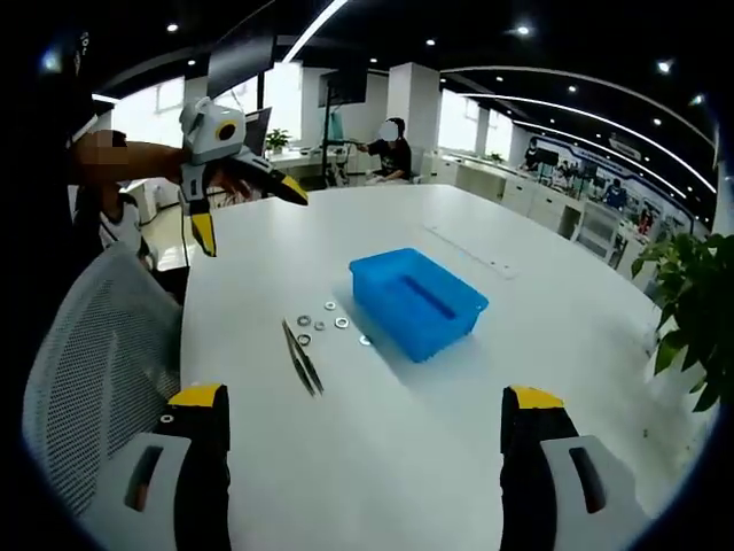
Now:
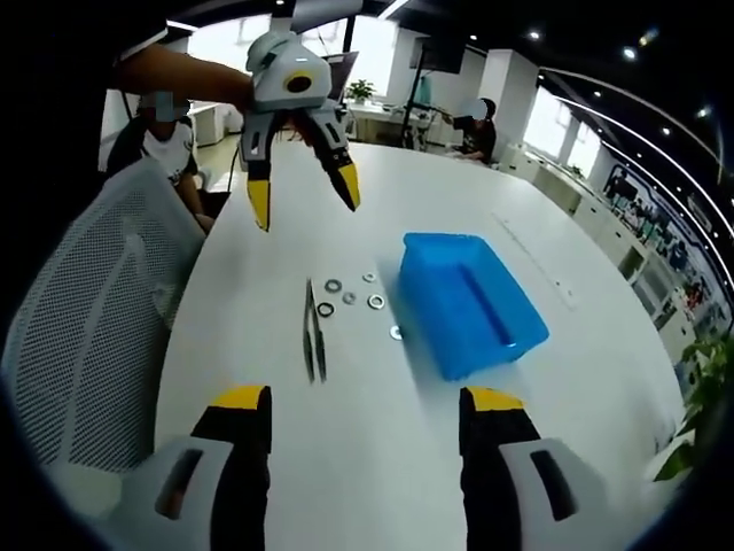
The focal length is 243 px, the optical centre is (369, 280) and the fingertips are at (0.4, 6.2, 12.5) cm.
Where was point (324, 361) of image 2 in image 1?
[317, 378]
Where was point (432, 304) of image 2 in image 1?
[386, 309]
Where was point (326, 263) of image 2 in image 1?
[291, 304]
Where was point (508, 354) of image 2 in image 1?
[461, 328]
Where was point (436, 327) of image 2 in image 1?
[394, 326]
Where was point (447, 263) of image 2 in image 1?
[390, 276]
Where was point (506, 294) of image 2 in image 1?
[445, 285]
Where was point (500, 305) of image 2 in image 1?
[442, 295]
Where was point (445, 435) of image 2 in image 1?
[426, 409]
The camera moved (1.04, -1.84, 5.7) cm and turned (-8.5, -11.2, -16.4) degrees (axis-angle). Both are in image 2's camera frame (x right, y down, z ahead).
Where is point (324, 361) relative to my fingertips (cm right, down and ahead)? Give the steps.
Same point in image 1: (317, 378)
Lens distortion: small
With the camera's turn undone = (317, 378) rotated by (8.5, 11.2, 16.4) degrees = (347, 326)
Disparity in y = 326 - 361 = -35 px
Pixels from centre = 326 - 280 = 46 px
Depth = (focal length · move down - pixels from centre · move ahead) / disparity = (243 · (-1.84) - 46 · 5.7) / (-35) = (-447.12 - 262.2) / (-35) = -709.32 / (-35) = 20.3 cm
Right of the camera ≈ -4.0 cm
Down from the camera ≈ 7.1 cm
From the fingertips = (right, down, depth) - fingertips = (-4.0, 7.1, 20.3) - (0.4, 6.2, 12.5) = (-4.4, 0.9, 7.8) cm
Between the fingers? no
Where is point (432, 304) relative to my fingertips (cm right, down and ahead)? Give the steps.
Same point in image 1: (386, 309)
Lens distortion: small
With the camera's turn undone = (386, 309) rotated by (8.5, 11.2, 16.4) degrees = (430, 284)
Disparity in y = 284 - 304 = -20 px
Pixels from centre = 284 - 280 = 4 px
Depth = (focal length · move down - pixels from centre · move ahead) / disparity = (243 · (-1.84) - 4 · 5.7) / (-20) = (-447.12 - 22.8) / (-20) = -469.92 / (-20) = 23.5 cm
Right of the camera ≈ 6.3 cm
Down from the camera ≈ 2.4 cm
From the fingertips = (right, down, depth) - fingertips = (6.3, 2.4, 23.5) - (0.4, 6.2, 12.5) = (5.9, -3.8, 11.0) cm
Between the fingers? no
